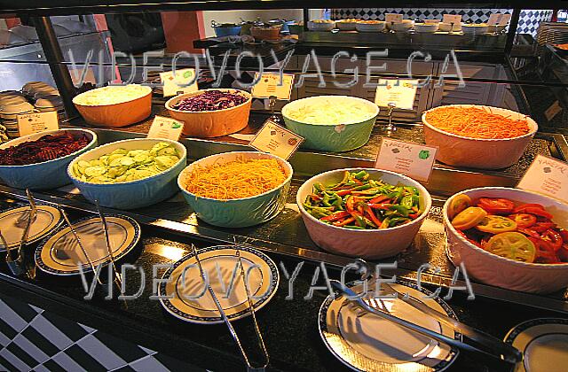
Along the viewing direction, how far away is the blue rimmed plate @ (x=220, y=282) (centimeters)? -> The blue rimmed plate @ (x=220, y=282) sits about 100.7cm away.
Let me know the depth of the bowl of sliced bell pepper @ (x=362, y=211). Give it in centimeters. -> The depth is 103.0cm.
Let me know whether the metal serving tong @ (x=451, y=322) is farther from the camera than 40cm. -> yes
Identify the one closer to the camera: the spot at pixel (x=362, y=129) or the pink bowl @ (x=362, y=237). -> The nearer one is the pink bowl @ (x=362, y=237).
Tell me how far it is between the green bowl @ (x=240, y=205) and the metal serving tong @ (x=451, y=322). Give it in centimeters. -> Approximately 45.8cm.
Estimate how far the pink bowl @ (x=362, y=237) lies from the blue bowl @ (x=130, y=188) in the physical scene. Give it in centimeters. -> 53.3cm or so.
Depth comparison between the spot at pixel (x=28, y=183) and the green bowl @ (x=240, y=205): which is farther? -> The spot at pixel (x=28, y=183) is the more distant one.
